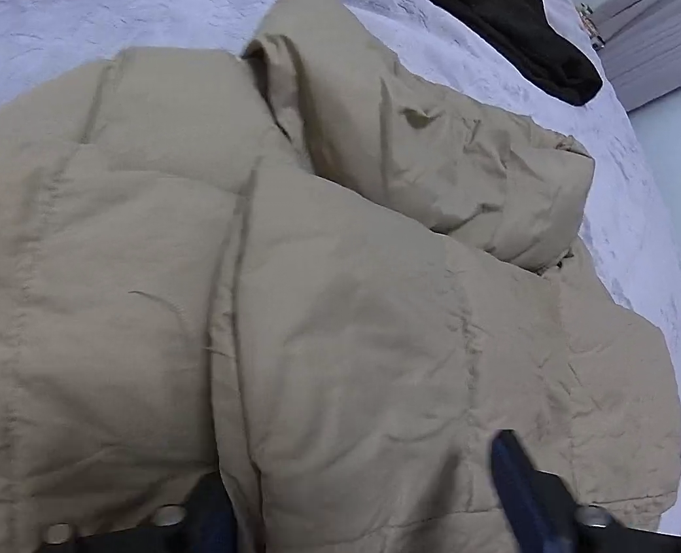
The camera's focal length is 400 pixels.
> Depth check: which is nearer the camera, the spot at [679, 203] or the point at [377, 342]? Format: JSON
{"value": "point at [377, 342]"}
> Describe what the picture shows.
A tan padded jacket lies spread on a pale, wrinkled cloth surface, with a black item near the top and dark gripper fingers at the bottom edge.
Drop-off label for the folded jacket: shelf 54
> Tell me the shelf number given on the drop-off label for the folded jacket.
The folded jacket should go on shelf 54.
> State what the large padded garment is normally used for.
It is normally worn to keep a person warm.
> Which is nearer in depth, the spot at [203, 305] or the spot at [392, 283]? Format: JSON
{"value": "spot at [203, 305]"}
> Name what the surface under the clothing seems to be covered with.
Pale, wrinkled fabric
